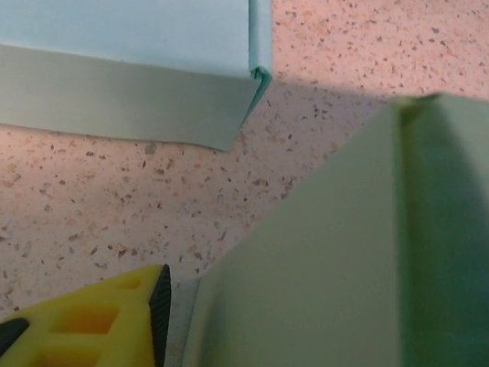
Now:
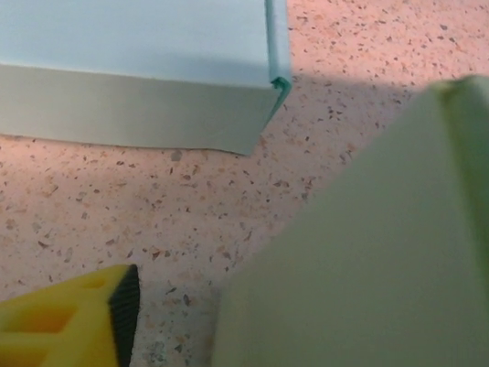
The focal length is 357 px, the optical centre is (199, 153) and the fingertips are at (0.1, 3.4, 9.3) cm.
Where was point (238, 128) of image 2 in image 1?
[215, 121]
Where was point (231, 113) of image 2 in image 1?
[208, 104]
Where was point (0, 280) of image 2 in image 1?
out of view
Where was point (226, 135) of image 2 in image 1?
[203, 129]
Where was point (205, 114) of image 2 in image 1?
[180, 104]
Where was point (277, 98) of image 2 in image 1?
[256, 90]
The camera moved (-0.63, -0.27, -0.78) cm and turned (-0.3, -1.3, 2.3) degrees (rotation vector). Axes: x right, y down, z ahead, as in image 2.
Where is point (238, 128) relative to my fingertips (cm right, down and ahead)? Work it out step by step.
Same point in image 1: (215, 121)
Lens distortion: small
Without the rotation = (215, 121) rotated by (0.3, 1.3, -2.3) degrees = (222, 118)
Parallax in x = 222 - 238 = -16 px
Pixels from centre = 222 - 199 = 23 px
Depth = (focal length * move right - pixels from centre * move ahead) / parallax = (357 * (-0.63) - 23 * (-0.78)) / (-16) = (-224.91 - (-17.94)) / (-16) = -206.97 / (-16) = 12.9 cm
Right of the camera = (x - centre x) * depth / focal length = (238 - 199) * 12.9 / 357 = 1.4 cm
Down from the camera = (y - centre y) * depth / focal length = (128 - 153) * 12.9 / 357 = -0.9 cm
Offset = (right, down, depth) - fingertips = (1.4, -0.9, 12.9) - (0.1, 3.4, 9.3) = (1.3, -4.3, 3.6) cm
Between the fingers? no
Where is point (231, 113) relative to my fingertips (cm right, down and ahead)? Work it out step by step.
Same point in image 1: (208, 104)
Lens distortion: small
Without the rotation = (208, 104) rotated by (0.3, 1.3, -2.3) degrees = (214, 102)
Parallax in x = 214 - 231 = -17 px
Pixels from centre = 214 - 199 = 15 px
Depth = (focal length * move right - pixels from centre * move ahead) / parallax = (357 * (-0.63) - 15 * (-0.78)) / (-17) = (-224.91 - (-11.7)) / (-17) = -213.21 / (-17) = 12.5 cm
Right of the camera = (x - centre x) * depth / focal length = (231 - 199) * 12.5 / 357 = 1.1 cm
Down from the camera = (y - centre y) * depth / focal length = (113 - 153) * 12.5 / 357 = -1.4 cm
Offset = (right, down, depth) - fingertips = (1.1, -1.4, 12.5) - (0.1, 3.4, 9.3) = (1.0, -4.8, 3.2) cm
Between the fingers? no
